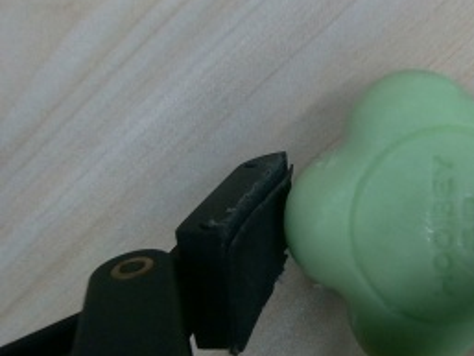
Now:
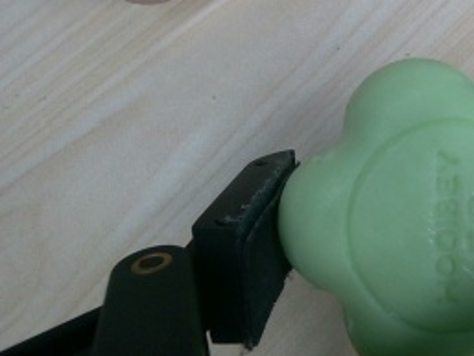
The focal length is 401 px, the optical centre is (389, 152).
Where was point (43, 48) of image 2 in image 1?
out of view
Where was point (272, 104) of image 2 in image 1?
out of view
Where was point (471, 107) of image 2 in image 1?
moved
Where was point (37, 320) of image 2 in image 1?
out of view
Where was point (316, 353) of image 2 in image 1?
hidden
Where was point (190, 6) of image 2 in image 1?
out of view
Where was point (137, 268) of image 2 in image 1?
on the gripper
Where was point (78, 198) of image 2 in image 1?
out of view
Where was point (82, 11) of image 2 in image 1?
out of view
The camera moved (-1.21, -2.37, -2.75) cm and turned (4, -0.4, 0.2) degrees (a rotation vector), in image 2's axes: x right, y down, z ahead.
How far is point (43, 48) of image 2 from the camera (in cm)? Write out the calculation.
Match in image 1: out of view, so can't triangulate
Depth ≈ 14.1 cm
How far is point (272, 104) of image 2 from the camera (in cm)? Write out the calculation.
Match in image 1: out of view, so can't triangulate
Depth ≈ 14.3 cm
